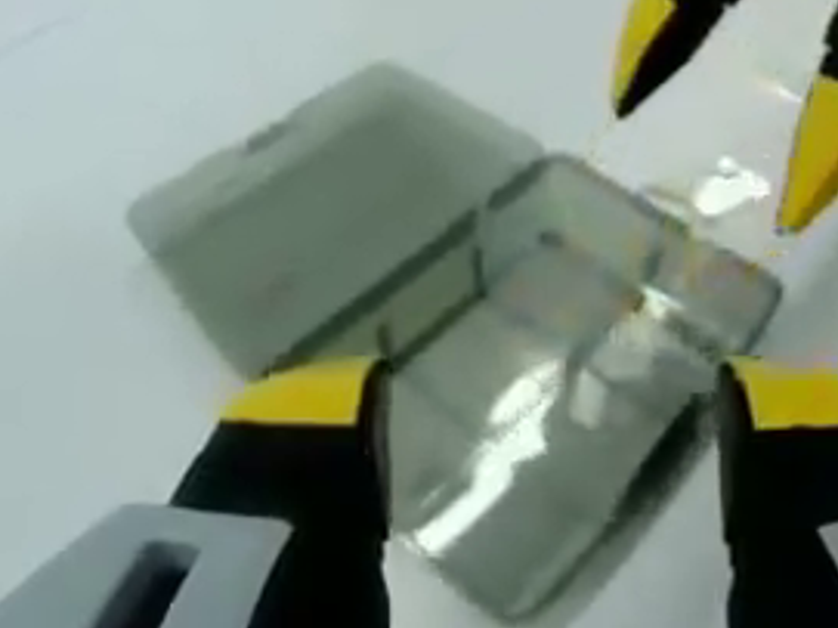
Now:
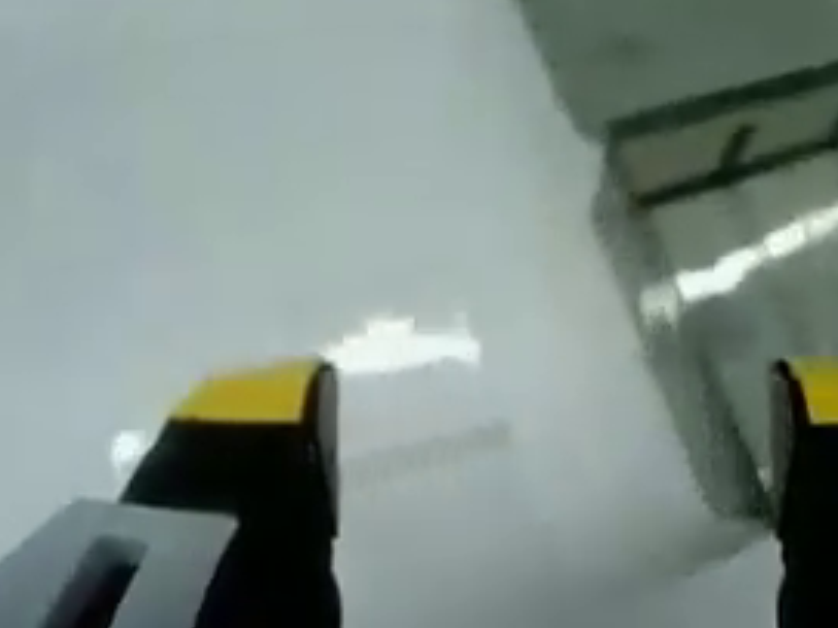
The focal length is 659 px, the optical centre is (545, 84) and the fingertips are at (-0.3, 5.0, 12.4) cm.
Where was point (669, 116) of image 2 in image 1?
[320, 337]
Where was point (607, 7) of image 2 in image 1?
[252, 259]
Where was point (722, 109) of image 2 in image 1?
[353, 319]
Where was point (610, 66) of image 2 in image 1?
[264, 311]
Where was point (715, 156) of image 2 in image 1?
[376, 351]
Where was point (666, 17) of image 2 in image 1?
[304, 246]
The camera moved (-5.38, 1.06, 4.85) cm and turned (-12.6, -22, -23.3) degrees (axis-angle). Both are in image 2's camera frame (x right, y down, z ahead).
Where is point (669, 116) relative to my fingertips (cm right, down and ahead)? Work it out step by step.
In image 1: (320, 337)
Lens distortion: too large to triangulate
Depth ≈ 19.0 cm
Right of the camera = (x − centre x) × depth / focal length = (669 − 545) × 19.0 / 659 = 3.6 cm
Down from the camera = (y − centre y) × depth / focal length = (116 − 84) × 19.0 / 659 = 0.9 cm
Offset = (right, down, depth) − fingertips = (3.6, 0.9, 19.0) − (-0.3, 5.0, 12.4) = (3.9, -4.1, 6.6) cm
Between the fingers? no
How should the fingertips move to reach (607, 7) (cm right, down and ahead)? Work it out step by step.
In image 1: (252, 259)
Lens distortion: too large to triangulate
Depth ≈ 23.9 cm
Right of the camera = (x − centre x) × depth / focal length = (607 − 545) × 23.9 / 659 = 2.2 cm
Down from the camera = (y − centre y) × depth / focal length = (7 − 84) × 23.9 / 659 = -2.8 cm
Offset = (right, down, depth) − fingertips = (2.2, -2.8, 23.9) − (-0.3, 5.0, 12.4) = (2.5, -7.8, 11.5) cm
Between the fingers? no
